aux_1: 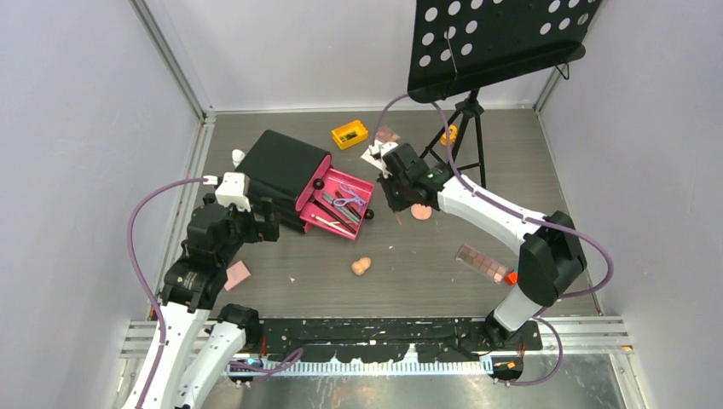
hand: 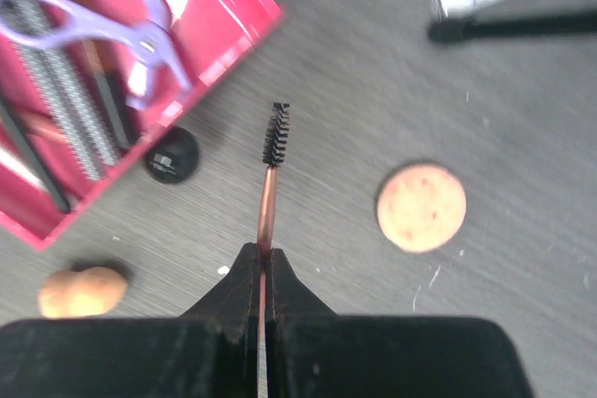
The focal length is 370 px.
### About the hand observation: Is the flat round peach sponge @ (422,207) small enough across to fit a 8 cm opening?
yes

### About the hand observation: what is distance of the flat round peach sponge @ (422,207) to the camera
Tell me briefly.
Close to 24.9 cm.

